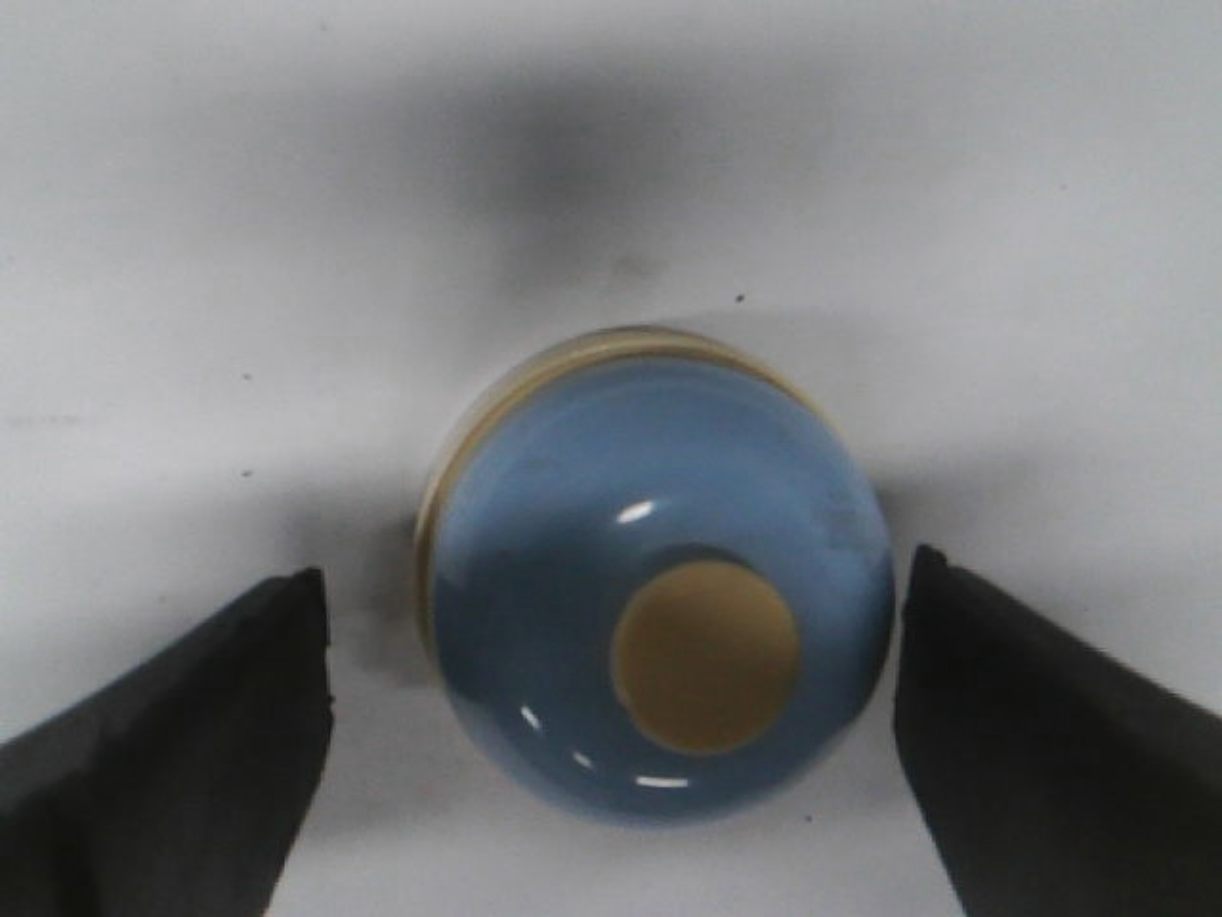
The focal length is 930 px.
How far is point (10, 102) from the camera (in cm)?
12.4
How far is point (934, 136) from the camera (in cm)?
13.8
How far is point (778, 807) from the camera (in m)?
0.15
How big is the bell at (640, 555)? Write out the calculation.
True span ≈ 6.1 cm
Edge pixels: (541, 356), (760, 793)
Span in the image = √((760 - 541)² + (793 - 356)²) = 489 px
